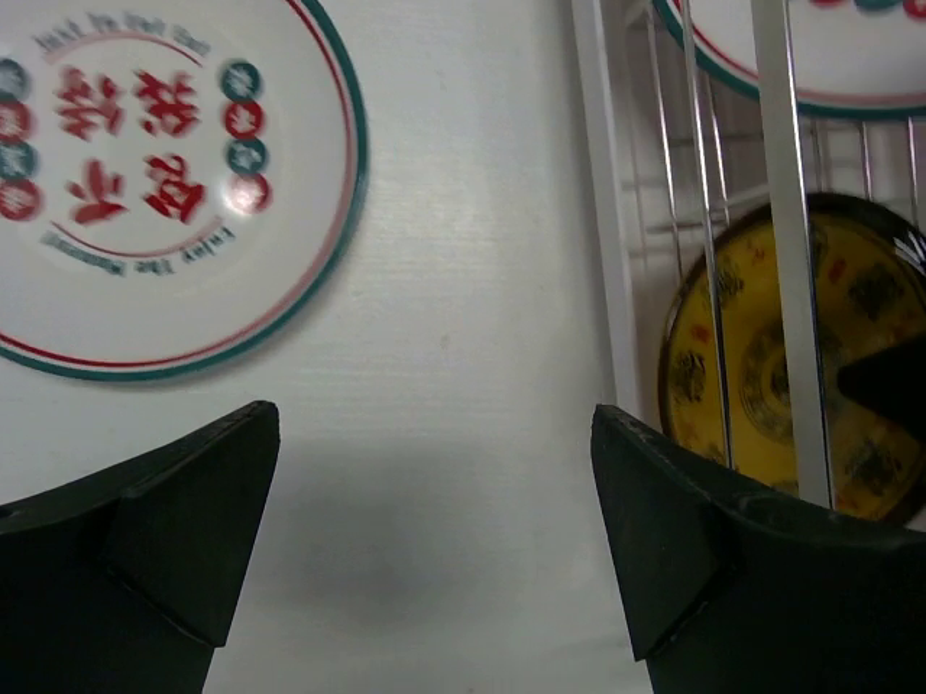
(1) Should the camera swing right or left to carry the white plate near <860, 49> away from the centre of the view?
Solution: Left.
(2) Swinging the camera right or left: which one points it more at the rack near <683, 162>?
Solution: Right.
